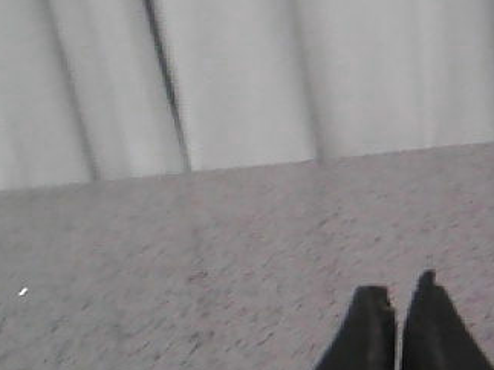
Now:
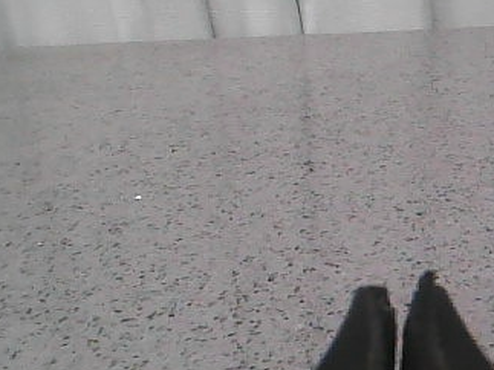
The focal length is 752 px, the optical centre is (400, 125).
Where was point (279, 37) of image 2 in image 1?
[164, 176]
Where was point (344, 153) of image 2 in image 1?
[233, 320]
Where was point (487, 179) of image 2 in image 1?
hidden
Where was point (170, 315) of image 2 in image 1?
out of view
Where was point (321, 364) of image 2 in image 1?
on the gripper
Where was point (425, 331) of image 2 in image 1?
on the gripper
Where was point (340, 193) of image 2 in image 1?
out of view
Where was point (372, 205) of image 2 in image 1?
out of view
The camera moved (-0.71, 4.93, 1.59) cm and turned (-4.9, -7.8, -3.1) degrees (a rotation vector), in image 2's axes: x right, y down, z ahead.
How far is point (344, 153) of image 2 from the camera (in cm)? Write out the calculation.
Same point in image 1: (233, 320)
Lens distortion: small
Without the rotation = (233, 320) rotated by (4.9, 7.8, 3.1) degrees = (332, 243)
Shift in y = 243 − 153 = 90 px
Pixels from centre = 243 − 125 = 118 px
Depth = (focal length × move down − pixels from centre × move ahead) ÷ shift = (752 × 4.93 − 118 × 1.59) ÷ 90 = (3707.36 − 187.62) ÷ 90 = 3519.74 ÷ 90 = 39.1 cm
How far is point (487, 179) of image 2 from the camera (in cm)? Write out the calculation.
Same point in image 1: hidden, so can't triangulate
Depth by eye ≈ 35.9 cm
